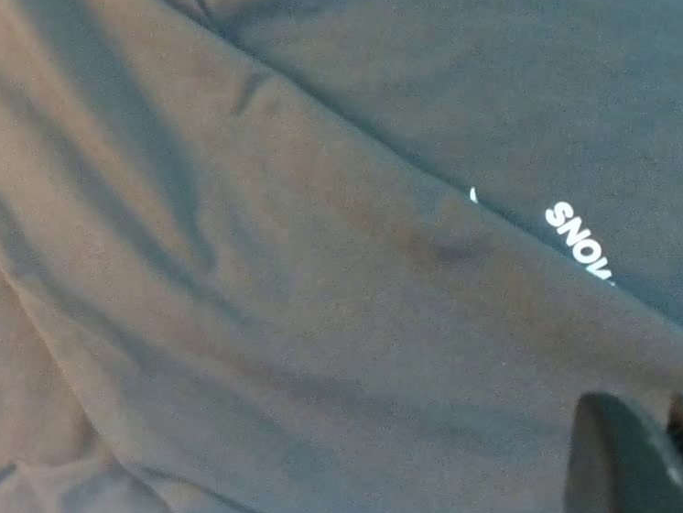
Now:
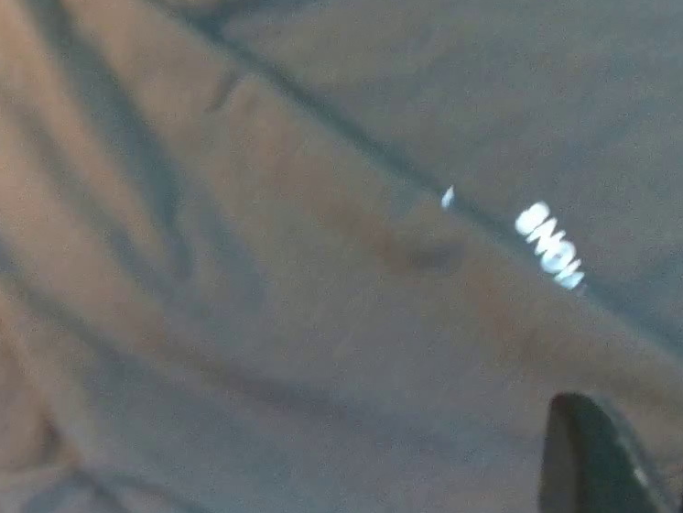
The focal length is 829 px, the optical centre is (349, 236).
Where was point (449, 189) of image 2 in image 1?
[473, 188]
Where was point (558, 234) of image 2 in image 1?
[584, 232]
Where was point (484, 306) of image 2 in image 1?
[512, 302]
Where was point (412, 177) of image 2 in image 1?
[435, 177]
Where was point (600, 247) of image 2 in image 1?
[627, 242]
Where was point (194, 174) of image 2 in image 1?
[221, 175]
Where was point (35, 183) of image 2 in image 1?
[64, 187]
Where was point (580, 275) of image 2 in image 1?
[608, 270]
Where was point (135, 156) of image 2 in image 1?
[162, 158]
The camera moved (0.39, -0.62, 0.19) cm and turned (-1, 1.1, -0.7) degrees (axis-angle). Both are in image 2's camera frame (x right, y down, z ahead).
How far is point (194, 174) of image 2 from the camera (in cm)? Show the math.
In image 1: (221, 175)
Lens distortion: small
Corrected for the turn = (221, 175) rotated by (1, -1.1, 0.7) degrees = (205, 159)
Disparity in y = 159 - 174 = -15 px
Pixels from centre = 159 - 236 = -77 px
Depth = (focal length * move down - pixels from centre * move ahead) / disparity = (829 * (-0.62) - (-77) * 0.19) / (-15) = (-513.98 - (-14.63)) / (-15) = -499.35 / (-15) = 33.3 cm
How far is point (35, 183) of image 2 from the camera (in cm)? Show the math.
In image 1: (64, 187)
Lens distortion: small
Corrected for the turn = (64, 187) rotated by (1, -1.1, 0.7) degrees = (46, 168)
Disparity in y = 168 - 183 = -15 px
Pixels from centre = 168 - 236 = -68 px
Depth = (focal length * move down - pixels from centre * move ahead) / disparity = (829 * (-0.62) - (-68) * 0.19) / (-15) = (-513.98 - (-12.92)) / (-15) = -501.06 / (-15) = 33.4 cm
